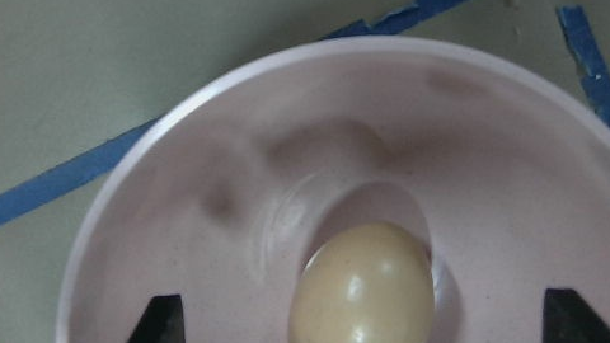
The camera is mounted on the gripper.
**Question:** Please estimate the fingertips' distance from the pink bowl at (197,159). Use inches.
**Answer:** 2.4 inches away.

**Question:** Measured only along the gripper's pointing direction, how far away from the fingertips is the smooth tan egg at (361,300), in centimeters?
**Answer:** 0.9 centimeters from the fingertips.

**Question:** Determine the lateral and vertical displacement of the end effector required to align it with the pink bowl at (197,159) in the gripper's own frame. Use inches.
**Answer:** It's 1.8 inches left and 1.6 inches up.

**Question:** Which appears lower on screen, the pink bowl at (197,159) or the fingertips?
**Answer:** The fingertips are lower in the 2D image.

